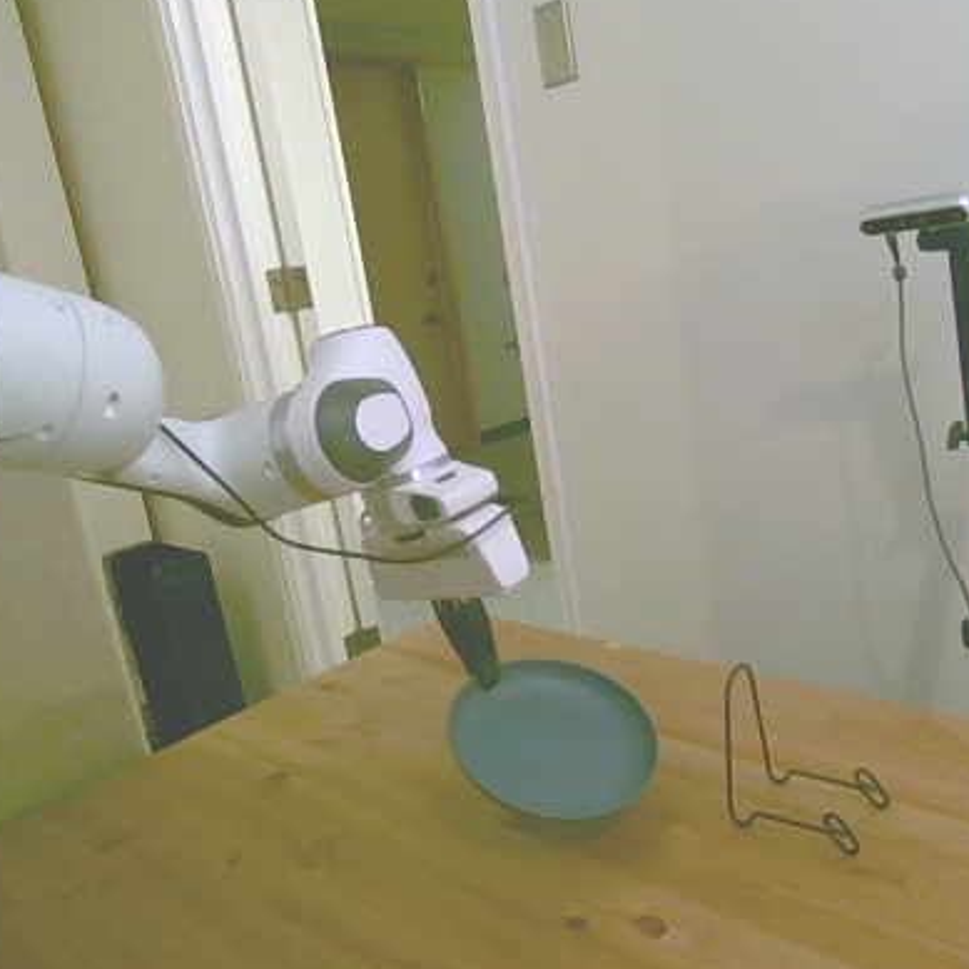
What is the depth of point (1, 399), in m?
0.514
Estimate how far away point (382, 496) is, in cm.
85.6
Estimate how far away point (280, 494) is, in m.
0.786
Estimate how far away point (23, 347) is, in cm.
51.8
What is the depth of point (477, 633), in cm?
91.2
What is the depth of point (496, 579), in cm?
83.4
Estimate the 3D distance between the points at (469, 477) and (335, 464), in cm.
13.3
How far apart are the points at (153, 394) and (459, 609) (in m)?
0.379
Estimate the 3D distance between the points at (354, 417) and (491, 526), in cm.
15.1
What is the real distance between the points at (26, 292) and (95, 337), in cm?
4.0
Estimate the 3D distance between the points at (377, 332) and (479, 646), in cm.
29.9
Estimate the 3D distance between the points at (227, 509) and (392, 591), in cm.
19.9
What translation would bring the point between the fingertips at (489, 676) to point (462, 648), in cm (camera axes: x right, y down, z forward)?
-2.5, -2.8, -1.0
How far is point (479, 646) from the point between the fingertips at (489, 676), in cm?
3.9
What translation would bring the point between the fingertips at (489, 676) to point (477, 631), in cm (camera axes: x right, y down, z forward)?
-0.9, -4.6, -2.6
